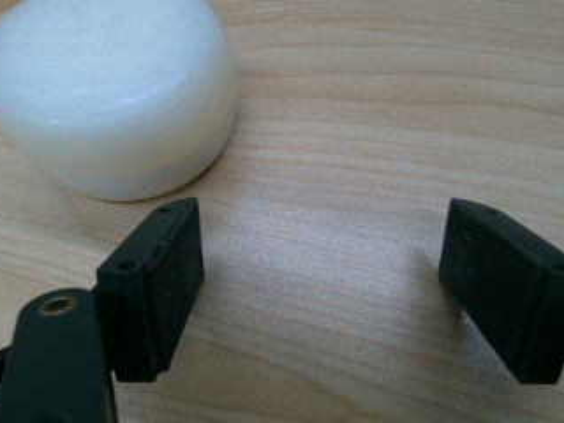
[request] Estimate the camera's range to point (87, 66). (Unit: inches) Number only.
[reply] 3.7
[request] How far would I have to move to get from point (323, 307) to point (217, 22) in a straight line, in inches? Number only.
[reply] 3.3
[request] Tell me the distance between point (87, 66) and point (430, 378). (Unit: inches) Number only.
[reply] 4.4
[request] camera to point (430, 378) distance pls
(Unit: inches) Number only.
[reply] 3.7
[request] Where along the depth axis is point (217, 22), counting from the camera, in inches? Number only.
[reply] 4.2
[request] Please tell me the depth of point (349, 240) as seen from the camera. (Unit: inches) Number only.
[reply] 4.4
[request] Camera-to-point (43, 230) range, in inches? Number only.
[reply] 4.5
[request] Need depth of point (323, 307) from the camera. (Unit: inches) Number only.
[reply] 4.0
